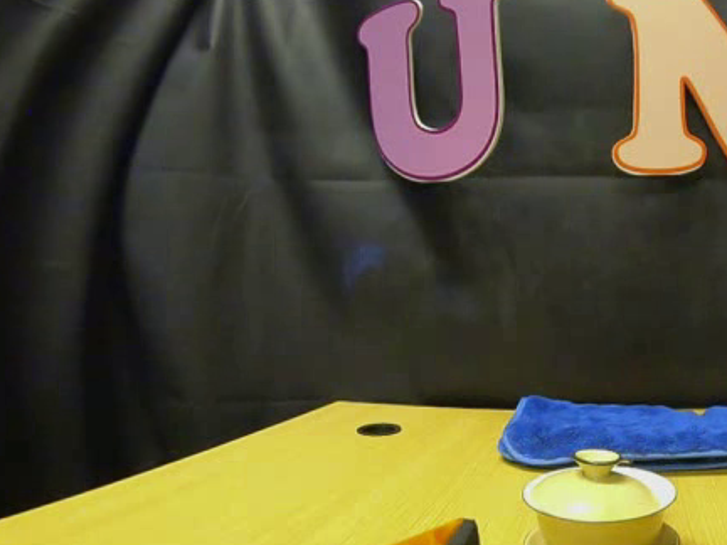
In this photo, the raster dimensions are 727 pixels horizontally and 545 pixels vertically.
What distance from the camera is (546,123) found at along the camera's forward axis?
0.606 meters

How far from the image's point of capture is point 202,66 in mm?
799

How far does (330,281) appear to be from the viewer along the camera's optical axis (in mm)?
777

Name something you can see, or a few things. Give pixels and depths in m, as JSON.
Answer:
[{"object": "teacup", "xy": [599, 515], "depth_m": 0.217}]

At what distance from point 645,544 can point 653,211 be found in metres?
0.462

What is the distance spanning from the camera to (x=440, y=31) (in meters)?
0.640

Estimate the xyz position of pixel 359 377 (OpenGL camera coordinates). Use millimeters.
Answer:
(-12, -167, -772)

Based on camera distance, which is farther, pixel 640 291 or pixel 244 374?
pixel 244 374

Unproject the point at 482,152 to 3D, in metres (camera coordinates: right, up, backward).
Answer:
(0.129, 0.157, -0.597)

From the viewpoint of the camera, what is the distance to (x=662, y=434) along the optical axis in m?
0.376

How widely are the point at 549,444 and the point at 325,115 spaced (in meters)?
0.601

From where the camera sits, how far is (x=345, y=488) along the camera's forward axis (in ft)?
1.383

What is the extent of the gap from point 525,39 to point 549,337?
437 millimetres

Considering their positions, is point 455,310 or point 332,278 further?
point 332,278

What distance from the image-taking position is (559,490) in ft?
0.808

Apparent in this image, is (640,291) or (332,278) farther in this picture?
(332,278)

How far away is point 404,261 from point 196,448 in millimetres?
454

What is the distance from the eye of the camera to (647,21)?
1.706 feet
